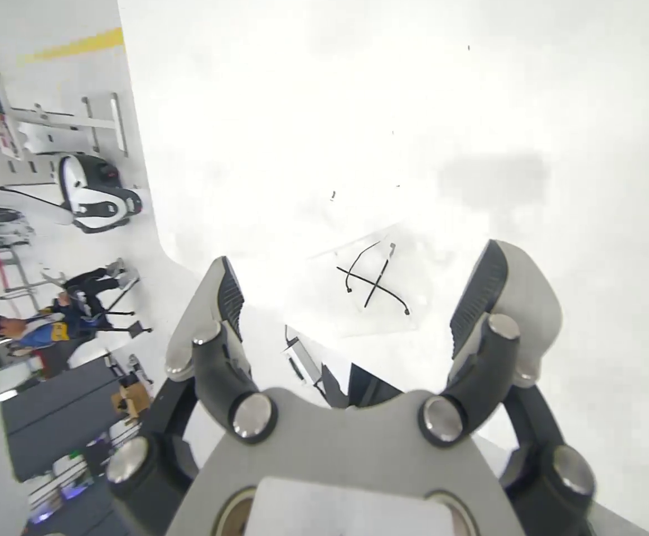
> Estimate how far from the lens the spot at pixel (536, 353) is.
6.9 centimeters
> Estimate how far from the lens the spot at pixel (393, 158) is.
21.5 centimeters
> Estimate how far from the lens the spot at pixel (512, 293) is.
7.2 centimeters
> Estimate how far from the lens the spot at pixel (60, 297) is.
275.4 centimeters
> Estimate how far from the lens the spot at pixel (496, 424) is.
24.1 centimeters
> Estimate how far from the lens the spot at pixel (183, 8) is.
32.3 centimeters
